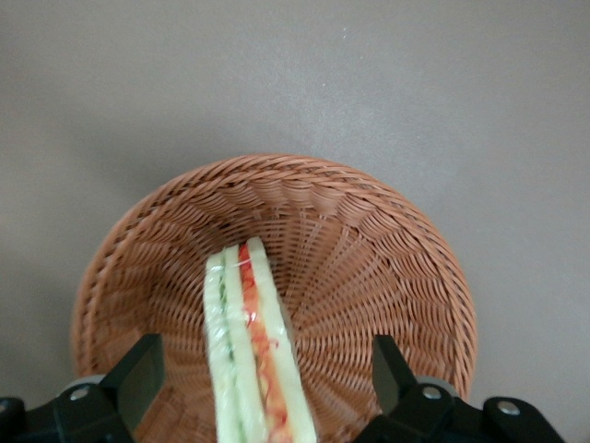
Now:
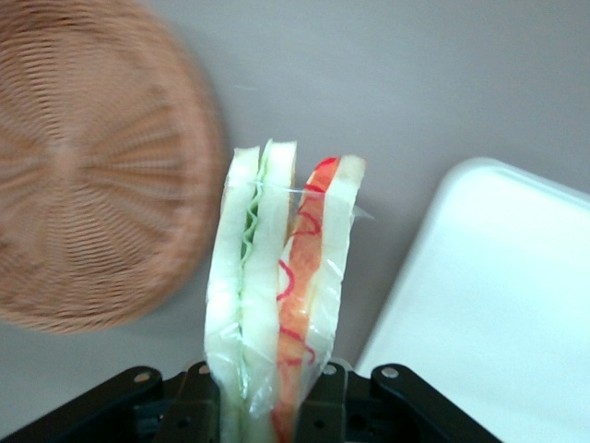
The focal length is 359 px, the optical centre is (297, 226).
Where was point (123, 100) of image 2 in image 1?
[365, 299]
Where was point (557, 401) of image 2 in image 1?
out of view
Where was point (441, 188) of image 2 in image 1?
out of view
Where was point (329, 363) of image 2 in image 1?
on the gripper
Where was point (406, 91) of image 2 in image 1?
out of view
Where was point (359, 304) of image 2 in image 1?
out of view
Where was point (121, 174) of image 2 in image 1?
[330, 361]
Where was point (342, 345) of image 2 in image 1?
out of view
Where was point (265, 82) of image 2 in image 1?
[494, 315]
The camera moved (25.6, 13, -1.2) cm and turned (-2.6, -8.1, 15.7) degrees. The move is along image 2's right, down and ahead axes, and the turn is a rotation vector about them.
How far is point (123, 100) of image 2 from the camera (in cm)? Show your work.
Match in image 1: (365, 299)
Lens distortion: small
Corrected for the turn = (365, 299) rotated by (2.6, 8.1, -15.7) degrees = (434, 256)
Shift in x = 434 − 123 = 311 px
Pixels from centre = 434 − 297 = 137 px
Depth = (focal length × move right − pixels from centre × move ahead) / shift = (359 × 25.6 − 137 × (-1.2)) / 311 = (9190.4 − (-164.4)) / 311 = 9354.8 / 311 = 30.1 cm
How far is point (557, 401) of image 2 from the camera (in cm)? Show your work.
Match in image 1: out of view, so can't triangulate
Estimated depth ≈ 34.8 cm
